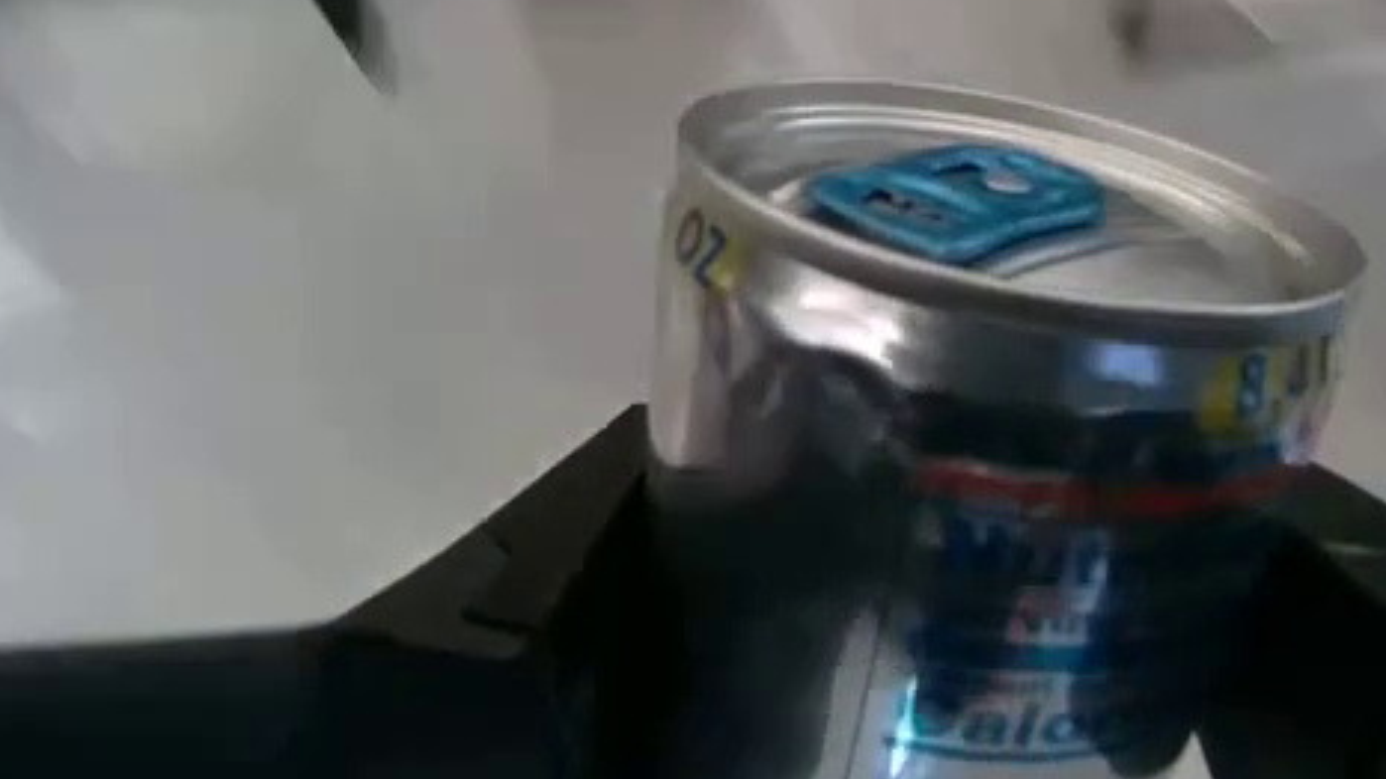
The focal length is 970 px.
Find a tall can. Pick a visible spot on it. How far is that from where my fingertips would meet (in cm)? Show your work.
Where the fingertips would meet: at (912, 461), depth ≈ 10.9 cm
Tall can: at (1003, 307), depth ≈ 5.9 cm
Ahead = object depth - fingertip depth = 5.9 - 10.9 = -5.0 cm
Right of the fingertips ≈ 0.1 cm
Down from the fingertips ≈ -1.8 cm
Straight-line distance = sqrt(ahead^2 + right^2 + down^2) = sqrt((-5.0)^2 + 0.1^2 + (-1.8)^2) = 5.3 cm
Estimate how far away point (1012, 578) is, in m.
0.062
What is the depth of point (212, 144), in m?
0.355
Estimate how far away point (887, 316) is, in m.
0.060
